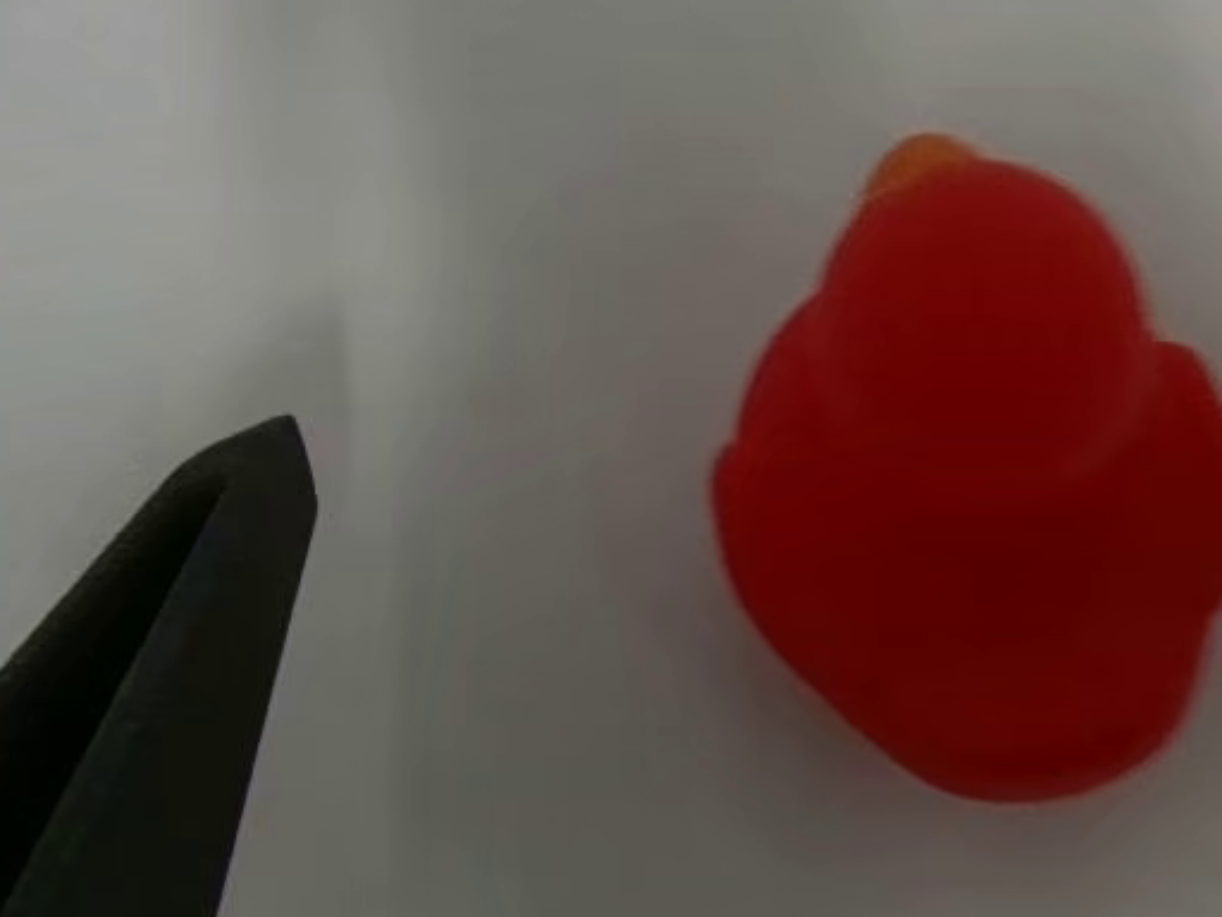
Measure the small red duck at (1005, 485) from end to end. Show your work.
Real size ≈ 4.4 cm
Edges: (852, 728), (1137, 278)
Size in the image = √((1137 - 852)² + (728 - 278)²) = 533 px
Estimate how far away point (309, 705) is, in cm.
14.7
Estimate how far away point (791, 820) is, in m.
0.14
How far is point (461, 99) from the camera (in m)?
0.16
